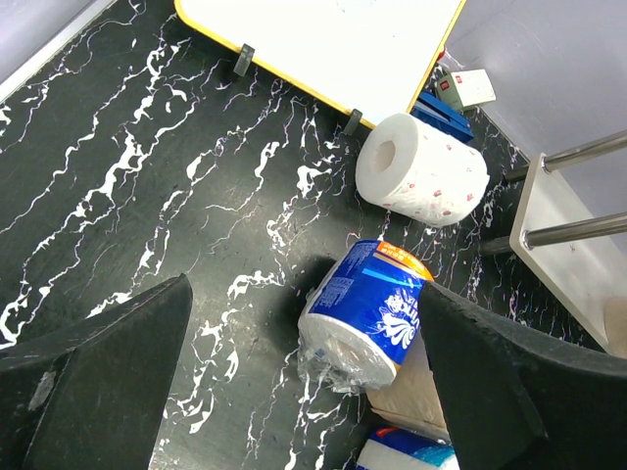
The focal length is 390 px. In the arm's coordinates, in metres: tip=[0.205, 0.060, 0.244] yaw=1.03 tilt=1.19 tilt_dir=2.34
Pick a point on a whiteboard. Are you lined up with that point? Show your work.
Whiteboard: at (362, 54)
Spot straight below the gripper: (163, 309)
Offset right in the picture ≈ 0.180 m
Offset up in the picture ≈ 0.295 m
Picture right, in the arm's axes = (cos(yaw), sin(yaw)) = (cos(1.03), sin(1.03)) = (0.515, 0.857)
Picture up, in the arm's axes = (-sin(yaw), cos(yaw)) = (-0.857, 0.515)
Move = offset right × picture right + offset up × picture up = 0.180 × (0.515, 0.857) + 0.295 × (-0.857, 0.515) = (-0.160, 0.306) m
New position = tip + move = (0.205, 0.060) + (-0.160, 0.306) = (0.045, 0.366) m
Length of the move = √((-0.160)² + 0.306²) = 0.345 m
Lined up (within 0.02 m)? 0.345 ≥ 0.02, so no
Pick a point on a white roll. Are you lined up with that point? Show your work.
White roll: at (416, 171)
Spot straight below the gripper: (163, 309)
Offset right in the picture ≈ 0.222 m
Offset up in the picture ≈ 0.146 m
Picture right, in the arm's axes = (cos(yaw), sin(yaw)) = (cos(1.03), sin(1.03)) = (0.515, 0.857)
Picture up, in the arm's axes = (-sin(yaw), cos(yaw)) = (-0.857, 0.515)
Move = offset right × picture right + offset up × picture up = 0.222 × (0.515, 0.857) + 0.146 × (-0.857, 0.515) = (-0.011, 0.265) m
New position = tip + move = (0.205, 0.060) + (-0.011, 0.265) = (0.194, 0.325) m
Length of the move = √((-0.011)² + 0.265²) = 0.265 m
Lined up (within 0.02 m)? 0.265 ≥ 0.02, so no
